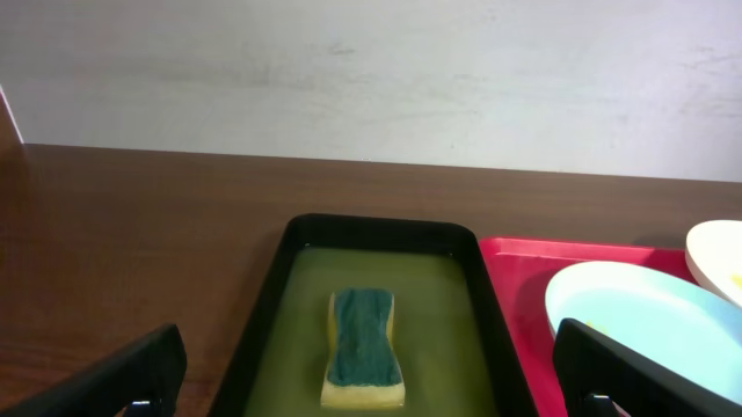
can u tell if the white plate seen at column 655, row 313 is left or right of gripper
Tell me briefly. -> Easy: right.
What lateral and vertical jog brings the TCP onto the line toward the green-topped sponge seen at column 364, row 386, in centimetres? Answer in a sentence. -> Move 0.4 cm left and 13.4 cm down.
The gripper must shift which way to line up with the red tray seen at column 524, row 261, left or right? Tell me briefly. -> Right, as far as I can tell.
If the hand keeps moving straight where it points, how far until the fingertips are level with the red tray seen at column 524, row 261, in centimetres? Tell me briefly. -> About 27.1 cm.
Distance from the jaw tips to the white plate seen at column 655, row 313 along the approach axis, in centimetres? Tell me briefly. -> 19.8 cm along the approach axis.
In the direction the gripper is pointing, how far off is the green-topped sponge seen at column 364, row 386, in centimetres? Answer in a sentence. -> I'd say 9.4 cm.
